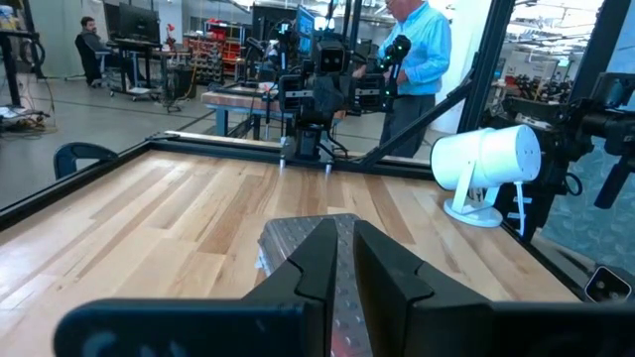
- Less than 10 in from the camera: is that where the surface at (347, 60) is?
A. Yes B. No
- B
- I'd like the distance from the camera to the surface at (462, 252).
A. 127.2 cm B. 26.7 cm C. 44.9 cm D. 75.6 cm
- C
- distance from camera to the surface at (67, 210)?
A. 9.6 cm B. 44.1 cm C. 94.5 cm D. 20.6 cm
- B
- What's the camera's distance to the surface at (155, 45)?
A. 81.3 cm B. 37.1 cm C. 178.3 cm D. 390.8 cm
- D
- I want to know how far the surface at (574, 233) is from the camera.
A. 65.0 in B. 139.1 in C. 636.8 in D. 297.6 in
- A
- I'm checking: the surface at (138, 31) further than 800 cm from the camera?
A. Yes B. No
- B
